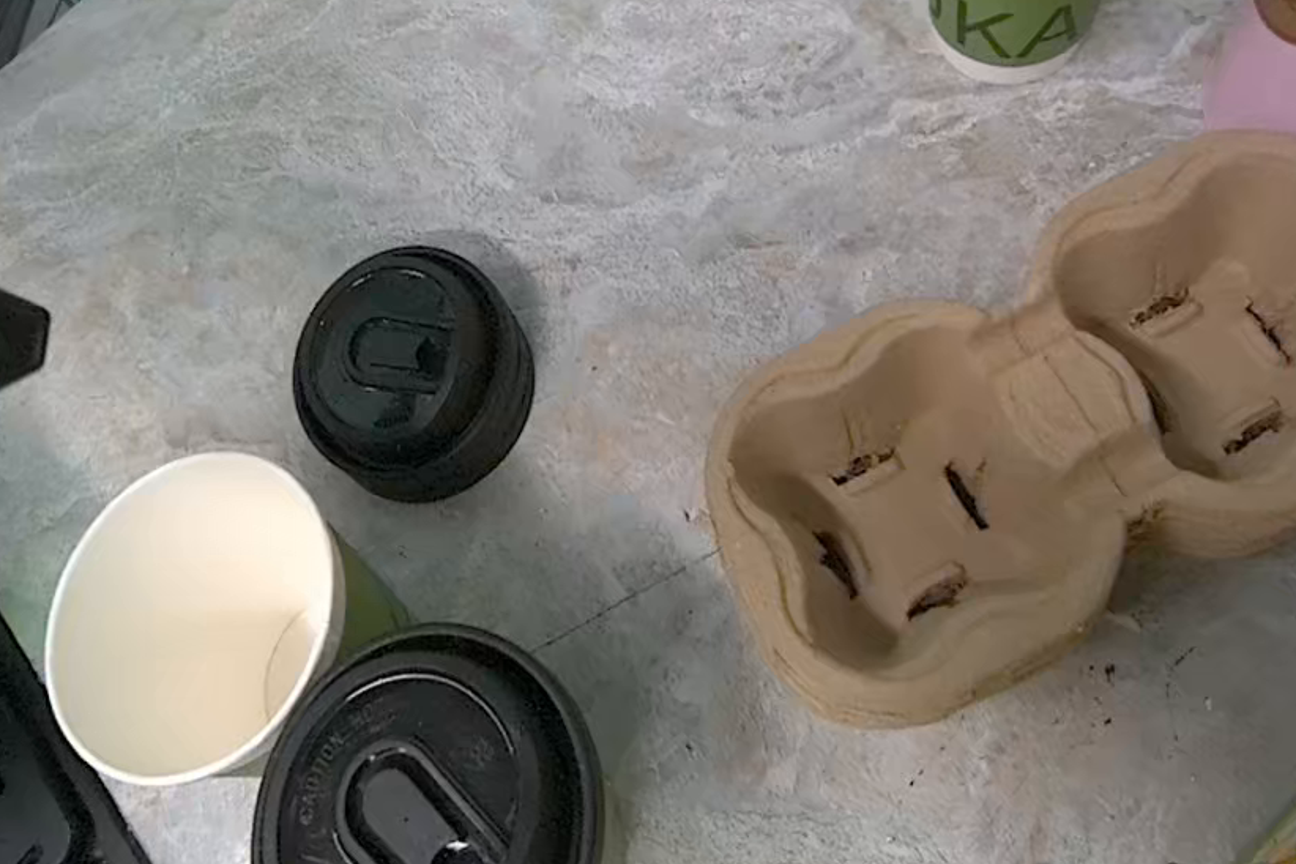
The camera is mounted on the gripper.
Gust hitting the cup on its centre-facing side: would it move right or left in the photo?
left
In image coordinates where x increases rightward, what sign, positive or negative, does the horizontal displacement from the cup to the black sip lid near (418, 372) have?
positive
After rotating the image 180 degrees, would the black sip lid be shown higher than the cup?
no
